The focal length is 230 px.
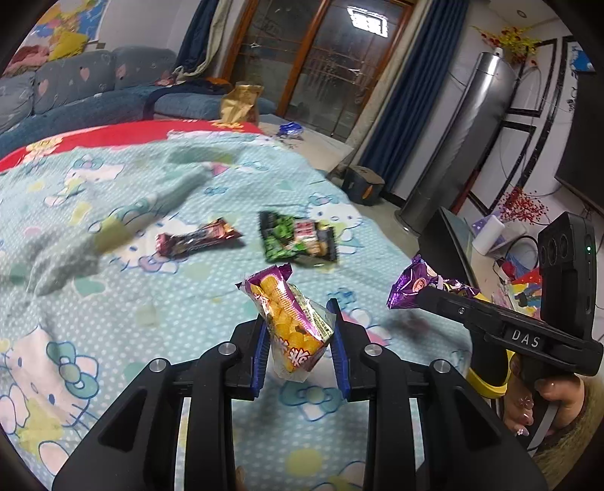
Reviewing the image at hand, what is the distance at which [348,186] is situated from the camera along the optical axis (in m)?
1.841

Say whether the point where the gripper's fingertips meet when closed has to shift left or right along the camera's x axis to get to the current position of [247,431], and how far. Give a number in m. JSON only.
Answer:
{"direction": "left", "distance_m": 0.030}

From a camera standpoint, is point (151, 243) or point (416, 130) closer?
point (151, 243)

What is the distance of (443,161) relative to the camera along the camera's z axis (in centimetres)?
145.9

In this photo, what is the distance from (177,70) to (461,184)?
2925 millimetres

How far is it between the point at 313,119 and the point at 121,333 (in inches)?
99.96

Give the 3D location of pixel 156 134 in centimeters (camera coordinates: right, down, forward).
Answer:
(-28.8, -22.9, 35.9)

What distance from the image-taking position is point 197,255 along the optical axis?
191 mm

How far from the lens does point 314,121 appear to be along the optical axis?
220.3 cm

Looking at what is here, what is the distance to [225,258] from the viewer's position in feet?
0.654

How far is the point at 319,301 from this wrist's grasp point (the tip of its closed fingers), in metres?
0.071

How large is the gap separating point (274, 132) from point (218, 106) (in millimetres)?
613

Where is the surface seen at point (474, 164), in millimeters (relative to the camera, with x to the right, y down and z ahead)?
(1417, -679, 1403)

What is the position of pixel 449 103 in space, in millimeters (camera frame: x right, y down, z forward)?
(1345, -1304, 1453)

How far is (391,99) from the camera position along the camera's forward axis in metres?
1.556

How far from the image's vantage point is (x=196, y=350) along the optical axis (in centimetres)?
13.0

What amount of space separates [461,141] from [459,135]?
0.178 feet

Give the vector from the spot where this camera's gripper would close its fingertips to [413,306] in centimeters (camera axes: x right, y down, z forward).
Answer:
(9.0, 1.1, 3.4)

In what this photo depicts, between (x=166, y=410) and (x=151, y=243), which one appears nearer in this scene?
(x=166, y=410)

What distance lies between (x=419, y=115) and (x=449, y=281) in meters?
2.037

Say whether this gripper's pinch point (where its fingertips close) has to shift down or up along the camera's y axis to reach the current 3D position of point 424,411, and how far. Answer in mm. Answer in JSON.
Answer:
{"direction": "down", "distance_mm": 21}

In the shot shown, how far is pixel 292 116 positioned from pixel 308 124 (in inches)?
8.34

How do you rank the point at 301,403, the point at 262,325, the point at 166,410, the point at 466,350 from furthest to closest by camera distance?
the point at 466,350 > the point at 301,403 > the point at 262,325 > the point at 166,410

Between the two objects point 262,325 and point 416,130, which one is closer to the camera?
point 262,325

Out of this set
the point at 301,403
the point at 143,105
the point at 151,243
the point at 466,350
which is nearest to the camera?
the point at 301,403

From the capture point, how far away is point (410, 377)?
0.217 ft

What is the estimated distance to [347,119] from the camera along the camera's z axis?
2.091 m
